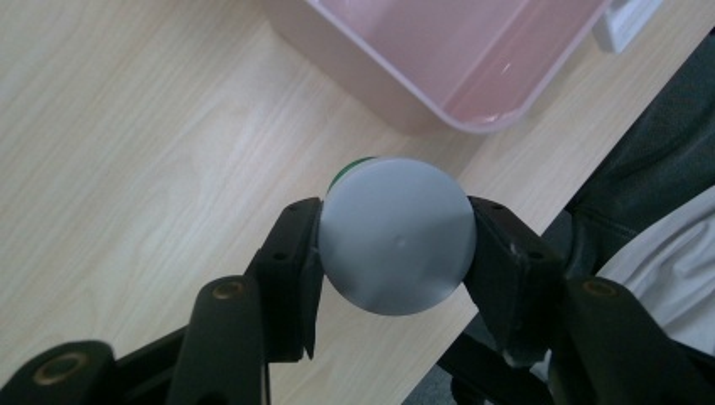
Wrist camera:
- the small round container at (397, 235) camera depth (cm): 9
- the small round container at (397, 235) aperture needed (cm): 4
